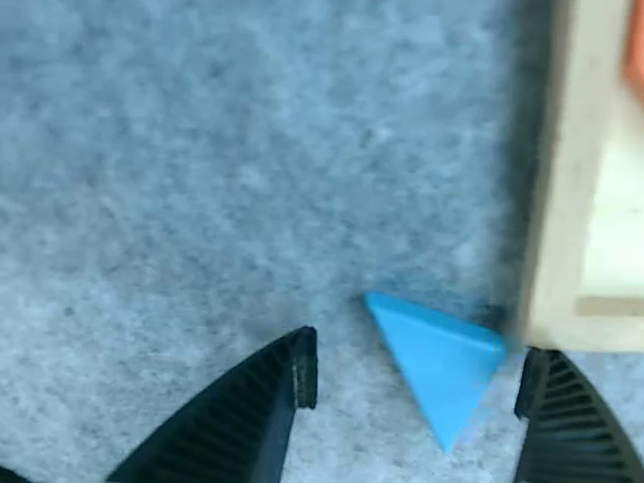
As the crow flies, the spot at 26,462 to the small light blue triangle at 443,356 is 4.7 in.
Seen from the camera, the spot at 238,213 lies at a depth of 4.3 in.
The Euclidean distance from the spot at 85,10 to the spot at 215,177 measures 1.5 in.
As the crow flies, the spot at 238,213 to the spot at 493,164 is 2.1 in.
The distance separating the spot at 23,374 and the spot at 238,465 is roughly 3.0 in.
